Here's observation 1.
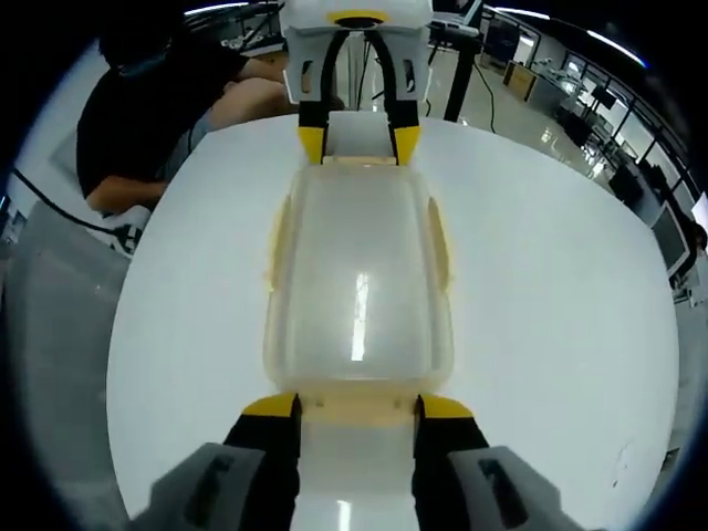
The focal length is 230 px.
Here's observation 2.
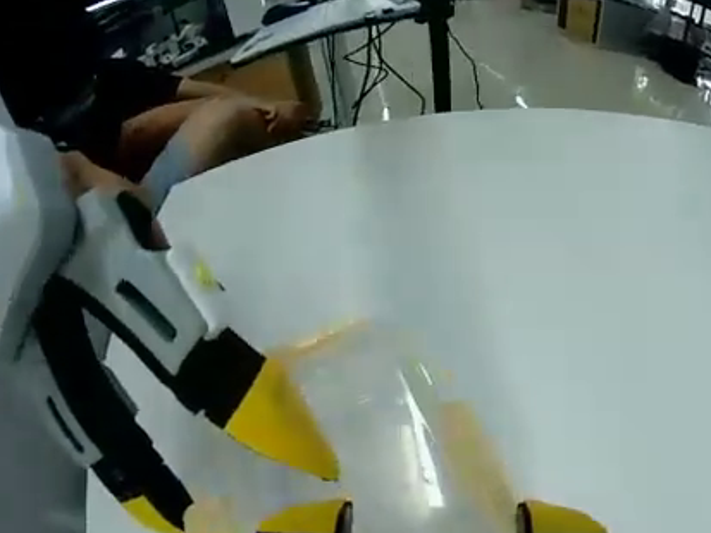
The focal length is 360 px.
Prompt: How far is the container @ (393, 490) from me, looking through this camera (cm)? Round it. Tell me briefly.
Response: The camera depth at the container @ (393, 490) is 18 cm.

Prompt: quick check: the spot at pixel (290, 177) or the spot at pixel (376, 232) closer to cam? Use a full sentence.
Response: Comparing how far the spot at pixel (290, 177) and the spot at pixel (376, 232) are from the camera, the nearer is the spot at pixel (376, 232).

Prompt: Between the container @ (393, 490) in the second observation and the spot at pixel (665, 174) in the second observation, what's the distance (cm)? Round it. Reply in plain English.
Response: Straight-line distance, the container @ (393, 490) in the second observation to the spot at pixel (665, 174) in the second observation: 45 cm.

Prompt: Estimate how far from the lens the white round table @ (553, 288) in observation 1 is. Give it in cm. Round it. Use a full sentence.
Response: Along the camera's viewing axis, the white round table @ (553, 288) in observation 1 is 15 cm out.

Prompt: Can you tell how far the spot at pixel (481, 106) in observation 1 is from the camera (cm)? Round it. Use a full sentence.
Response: Relative to the camera, the spot at pixel (481, 106) in observation 1 sits at a depth of 164 cm.

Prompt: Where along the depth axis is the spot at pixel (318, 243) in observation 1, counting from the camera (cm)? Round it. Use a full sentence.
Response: The distance between the lens and the spot at pixel (318, 243) in observation 1 is 14 cm.

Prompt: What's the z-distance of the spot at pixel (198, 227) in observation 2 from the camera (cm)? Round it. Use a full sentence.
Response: The z-distance from the camera to the spot at pixel (198, 227) in observation 2 is 40 cm.

